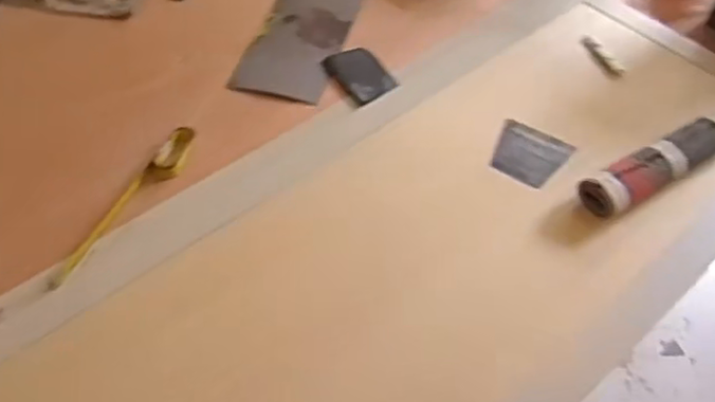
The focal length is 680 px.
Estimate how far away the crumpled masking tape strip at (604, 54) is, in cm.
106.2
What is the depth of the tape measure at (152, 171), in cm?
87.9
